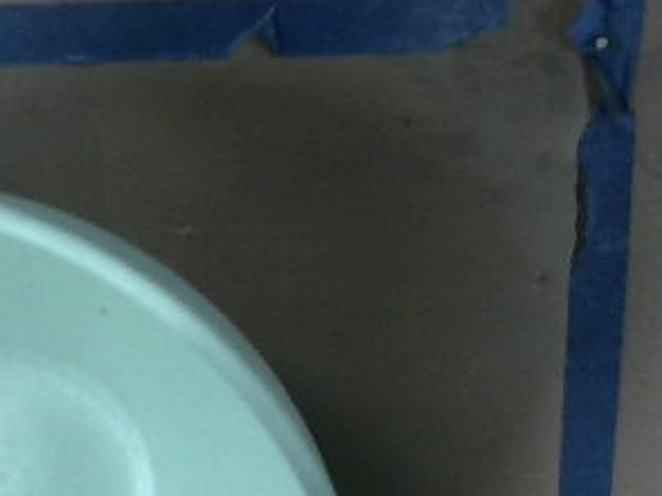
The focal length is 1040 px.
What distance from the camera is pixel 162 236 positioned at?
0.181 m

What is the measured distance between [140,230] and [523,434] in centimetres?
7.9

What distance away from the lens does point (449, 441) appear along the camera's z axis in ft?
0.633

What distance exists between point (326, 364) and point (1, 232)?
6.5 cm

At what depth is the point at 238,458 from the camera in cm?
16.5

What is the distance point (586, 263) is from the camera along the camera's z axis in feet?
0.608

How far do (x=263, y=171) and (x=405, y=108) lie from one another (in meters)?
0.026

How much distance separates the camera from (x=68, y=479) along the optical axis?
18.2cm

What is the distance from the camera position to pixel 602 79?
17.7 centimetres

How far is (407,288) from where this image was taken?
185mm

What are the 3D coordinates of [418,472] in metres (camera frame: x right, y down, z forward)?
(0.016, 0.042, 0.194)

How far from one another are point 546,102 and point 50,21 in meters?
0.084

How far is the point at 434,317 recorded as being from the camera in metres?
0.187

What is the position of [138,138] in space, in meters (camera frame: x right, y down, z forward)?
(-0.033, -0.019, 0.176)

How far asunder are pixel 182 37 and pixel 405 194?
46 millimetres

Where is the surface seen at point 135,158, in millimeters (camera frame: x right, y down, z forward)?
(-34, -15, 177)

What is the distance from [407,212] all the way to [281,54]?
0.035 meters

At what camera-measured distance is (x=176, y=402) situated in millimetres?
168
